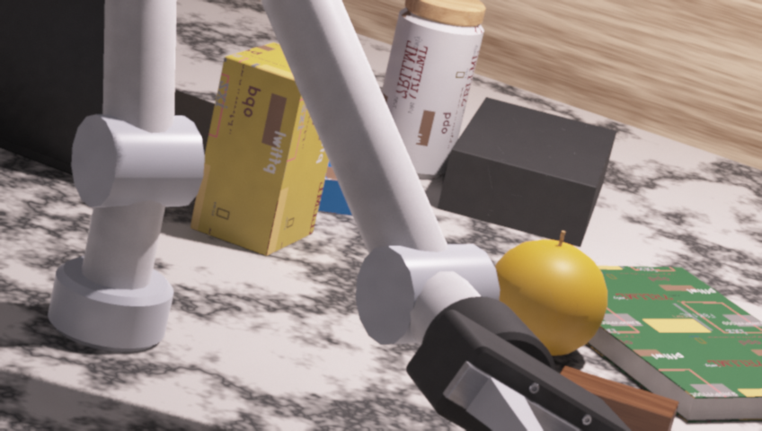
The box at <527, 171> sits 1.61 m from the camera.
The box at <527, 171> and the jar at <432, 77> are 0.12 m apart.
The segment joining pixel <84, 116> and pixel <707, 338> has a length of 0.46 m.
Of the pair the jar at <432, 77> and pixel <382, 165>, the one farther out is the jar at <432, 77>.
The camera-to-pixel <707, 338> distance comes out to 1.43 m.
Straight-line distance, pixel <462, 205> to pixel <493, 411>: 0.67 m.
